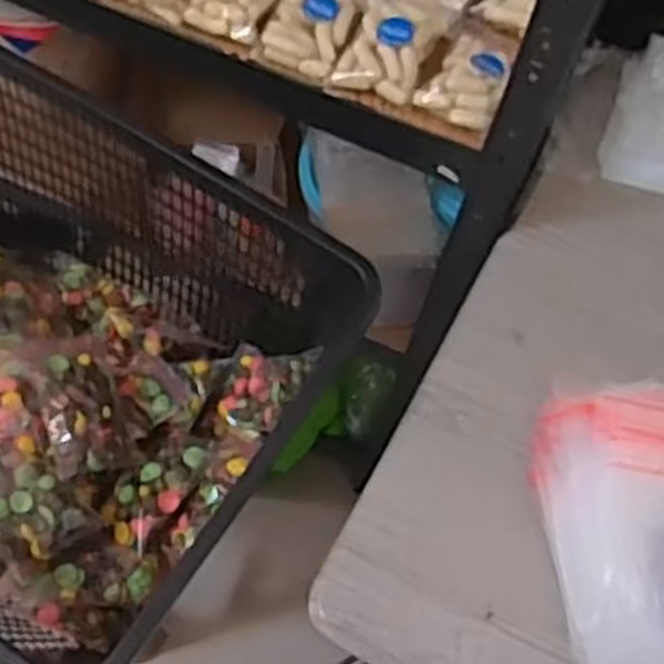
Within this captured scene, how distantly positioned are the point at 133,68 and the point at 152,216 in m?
0.237

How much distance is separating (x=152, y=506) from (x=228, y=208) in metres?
0.280

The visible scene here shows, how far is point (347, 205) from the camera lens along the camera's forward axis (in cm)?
95.2

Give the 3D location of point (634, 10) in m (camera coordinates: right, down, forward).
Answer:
(0.286, -0.308, 0.986)

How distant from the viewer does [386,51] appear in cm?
78.8

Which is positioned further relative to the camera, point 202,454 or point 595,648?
point 202,454

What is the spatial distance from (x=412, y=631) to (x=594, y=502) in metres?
0.170

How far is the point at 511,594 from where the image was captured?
71.3 cm

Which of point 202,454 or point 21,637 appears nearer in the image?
point 21,637

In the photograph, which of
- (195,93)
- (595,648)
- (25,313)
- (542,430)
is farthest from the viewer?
(195,93)

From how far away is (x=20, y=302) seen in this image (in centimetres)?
98.3

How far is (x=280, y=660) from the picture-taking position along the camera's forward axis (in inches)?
54.06

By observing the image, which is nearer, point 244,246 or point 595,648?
point 595,648

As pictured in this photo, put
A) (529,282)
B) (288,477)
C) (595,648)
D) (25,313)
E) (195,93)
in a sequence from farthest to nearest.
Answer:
(288,477) > (195,93) > (25,313) > (529,282) > (595,648)

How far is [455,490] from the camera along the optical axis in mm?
749

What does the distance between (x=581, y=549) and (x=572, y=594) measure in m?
0.034

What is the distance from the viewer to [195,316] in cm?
101.7

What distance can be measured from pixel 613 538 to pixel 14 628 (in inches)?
19.78

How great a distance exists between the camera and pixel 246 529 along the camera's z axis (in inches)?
53.87

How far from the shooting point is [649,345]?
0.837m

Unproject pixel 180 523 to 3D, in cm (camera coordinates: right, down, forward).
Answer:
(-14.0, 17.7, 85.5)

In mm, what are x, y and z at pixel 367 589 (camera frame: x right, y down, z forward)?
(25, 191, 699)

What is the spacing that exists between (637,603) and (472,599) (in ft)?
0.387
